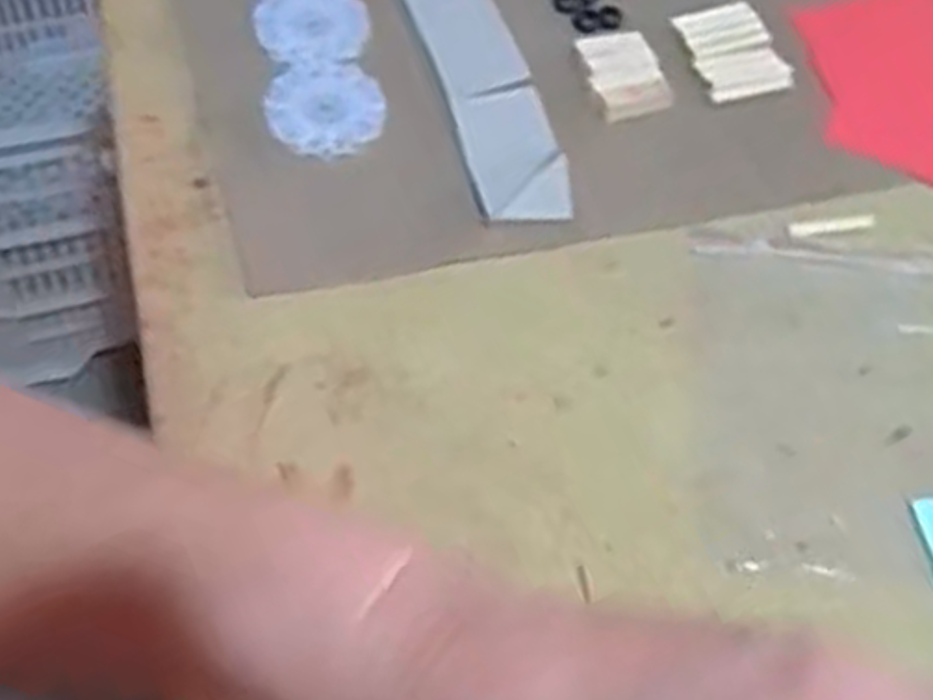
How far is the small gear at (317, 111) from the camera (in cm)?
47.9
